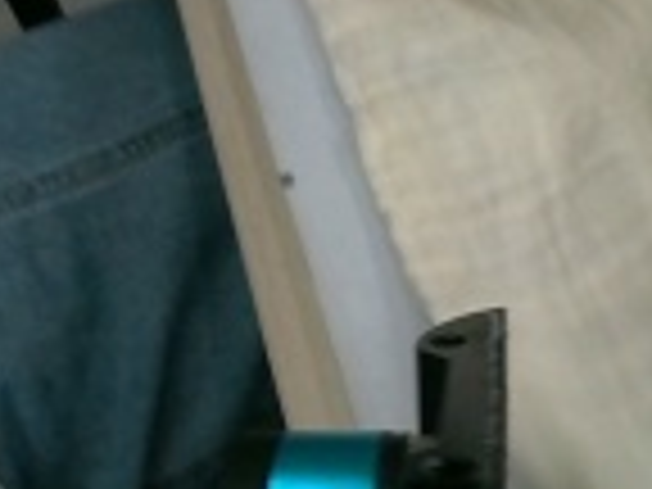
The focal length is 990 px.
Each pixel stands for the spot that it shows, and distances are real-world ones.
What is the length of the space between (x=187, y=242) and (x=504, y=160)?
0.16 meters

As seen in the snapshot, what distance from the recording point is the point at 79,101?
355 millimetres

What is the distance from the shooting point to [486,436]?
79 mm

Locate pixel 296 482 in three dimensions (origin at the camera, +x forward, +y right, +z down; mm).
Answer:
(79, -2, 19)

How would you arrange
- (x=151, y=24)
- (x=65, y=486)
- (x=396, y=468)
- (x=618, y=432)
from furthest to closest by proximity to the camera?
(x=151, y=24) → (x=65, y=486) → (x=618, y=432) → (x=396, y=468)

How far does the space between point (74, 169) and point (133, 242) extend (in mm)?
30

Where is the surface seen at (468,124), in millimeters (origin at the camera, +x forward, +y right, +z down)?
(207, 30, -25)

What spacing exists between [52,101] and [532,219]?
216 millimetres

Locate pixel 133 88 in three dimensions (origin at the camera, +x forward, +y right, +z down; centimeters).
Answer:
(35.7, -6.3, -5.2)

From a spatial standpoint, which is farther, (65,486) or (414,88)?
(65,486)

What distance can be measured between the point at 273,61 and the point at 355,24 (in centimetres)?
2.1

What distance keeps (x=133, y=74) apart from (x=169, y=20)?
1.13 inches

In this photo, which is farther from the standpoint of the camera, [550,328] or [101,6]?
[101,6]

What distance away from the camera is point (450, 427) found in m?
0.08

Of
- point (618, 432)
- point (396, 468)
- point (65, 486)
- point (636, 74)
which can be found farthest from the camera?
point (65, 486)

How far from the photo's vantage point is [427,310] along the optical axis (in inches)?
7.03

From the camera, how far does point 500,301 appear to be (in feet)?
0.58

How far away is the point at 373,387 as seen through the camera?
17.1cm

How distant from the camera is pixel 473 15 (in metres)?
0.23

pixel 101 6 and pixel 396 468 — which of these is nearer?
pixel 396 468

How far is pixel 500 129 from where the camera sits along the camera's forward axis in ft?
0.67

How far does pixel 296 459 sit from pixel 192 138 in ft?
0.90

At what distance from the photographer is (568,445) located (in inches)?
6.11
